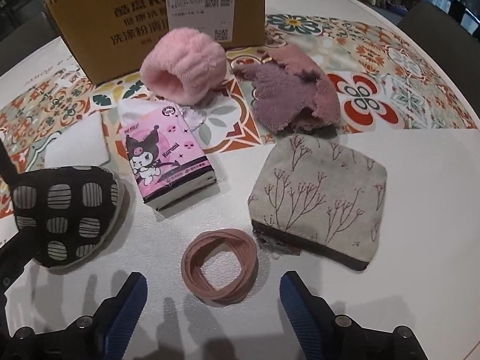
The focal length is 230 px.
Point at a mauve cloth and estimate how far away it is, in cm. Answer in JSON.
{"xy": [294, 85], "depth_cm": 17.5}
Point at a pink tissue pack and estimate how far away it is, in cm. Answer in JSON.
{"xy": [170, 166], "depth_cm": 15.1}
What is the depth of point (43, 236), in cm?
13.4
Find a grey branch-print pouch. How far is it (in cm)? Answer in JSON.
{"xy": [317, 197], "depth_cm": 14.9}
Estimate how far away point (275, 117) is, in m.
0.170
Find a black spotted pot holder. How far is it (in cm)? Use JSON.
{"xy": [72, 205], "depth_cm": 13.4}
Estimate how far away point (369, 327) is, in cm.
12.4
